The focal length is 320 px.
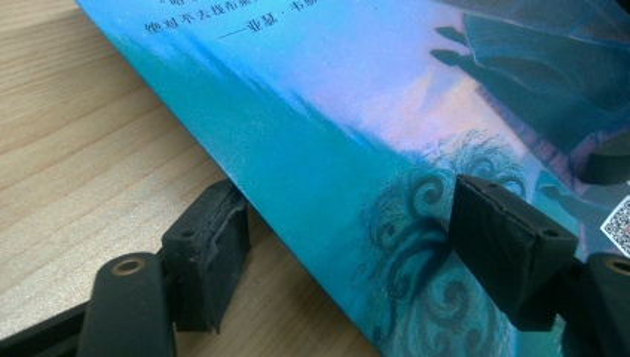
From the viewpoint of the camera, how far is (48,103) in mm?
112

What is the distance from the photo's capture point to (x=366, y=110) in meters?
0.13

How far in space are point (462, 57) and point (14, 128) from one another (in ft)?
0.66

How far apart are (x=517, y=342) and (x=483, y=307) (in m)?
0.02

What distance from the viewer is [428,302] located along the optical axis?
9.9 cm

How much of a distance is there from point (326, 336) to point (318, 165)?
0.06 meters

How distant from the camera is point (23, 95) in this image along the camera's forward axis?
0.362 ft

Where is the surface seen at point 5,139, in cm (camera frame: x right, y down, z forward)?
(-10.0, -1.3, 10.4)

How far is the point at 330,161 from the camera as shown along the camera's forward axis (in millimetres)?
110

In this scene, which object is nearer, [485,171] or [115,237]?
[115,237]

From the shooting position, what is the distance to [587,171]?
0.17m

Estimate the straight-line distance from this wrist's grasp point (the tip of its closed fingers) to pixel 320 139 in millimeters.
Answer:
23

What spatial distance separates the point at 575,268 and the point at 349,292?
5.4 centimetres

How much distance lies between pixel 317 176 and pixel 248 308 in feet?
0.17

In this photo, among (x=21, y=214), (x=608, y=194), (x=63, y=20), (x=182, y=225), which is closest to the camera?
(x=182, y=225)

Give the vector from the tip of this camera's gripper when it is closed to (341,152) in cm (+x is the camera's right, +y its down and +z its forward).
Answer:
(-0.1, -1.7, 0.1)

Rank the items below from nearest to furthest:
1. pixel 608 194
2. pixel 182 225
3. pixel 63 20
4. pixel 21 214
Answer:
pixel 182 225 < pixel 21 214 < pixel 63 20 < pixel 608 194

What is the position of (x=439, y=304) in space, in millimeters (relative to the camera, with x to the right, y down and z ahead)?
(38, 39, 99)

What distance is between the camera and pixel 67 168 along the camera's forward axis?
4.20 inches

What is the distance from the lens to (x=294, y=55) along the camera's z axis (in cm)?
13.3

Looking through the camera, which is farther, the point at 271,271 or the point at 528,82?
the point at 528,82

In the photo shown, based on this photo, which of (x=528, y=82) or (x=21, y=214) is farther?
(x=528, y=82)

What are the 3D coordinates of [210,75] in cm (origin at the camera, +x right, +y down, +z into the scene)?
(-3.4, -3.3, 10.4)

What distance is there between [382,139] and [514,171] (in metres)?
0.07

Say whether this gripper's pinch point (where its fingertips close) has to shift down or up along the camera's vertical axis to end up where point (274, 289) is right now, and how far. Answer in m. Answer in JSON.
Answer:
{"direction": "down", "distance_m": 0.032}

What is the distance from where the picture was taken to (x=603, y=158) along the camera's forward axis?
154 millimetres

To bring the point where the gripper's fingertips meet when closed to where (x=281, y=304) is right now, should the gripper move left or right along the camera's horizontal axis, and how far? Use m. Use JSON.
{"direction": "left", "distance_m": 0.022}
